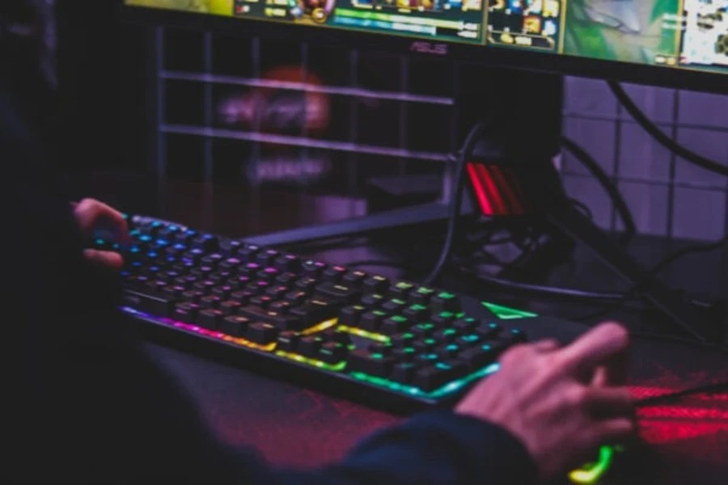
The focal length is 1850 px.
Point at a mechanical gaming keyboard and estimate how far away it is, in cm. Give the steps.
Location: (313, 316)
Edges: (93, 242), (497, 364)
Size in the image = √((497 - 93)² + (364 - 242)²) = 422 px
Real size ≈ 33.7 cm
Depth = focal length · real size / size in the image = 1850 · 33.7 / 422 = 147.7 cm
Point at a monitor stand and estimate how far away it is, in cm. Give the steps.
Location: (538, 176)
Edges: (250, 238), (722, 331)
Size in the image = √((722 - 250)² + (331 - 238)²) = 481 px
Real size ≈ 45.8 cm
Depth = focal length · real size / size in the image = 1850 · 45.8 / 481 = 176.2 cm
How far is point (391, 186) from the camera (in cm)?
197.7
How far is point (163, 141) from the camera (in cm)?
216.8
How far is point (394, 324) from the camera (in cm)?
143.6
